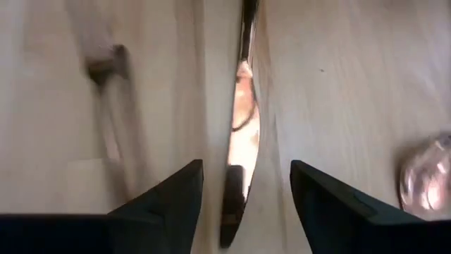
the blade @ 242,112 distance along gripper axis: 0.053m
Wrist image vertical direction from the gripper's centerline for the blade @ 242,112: up
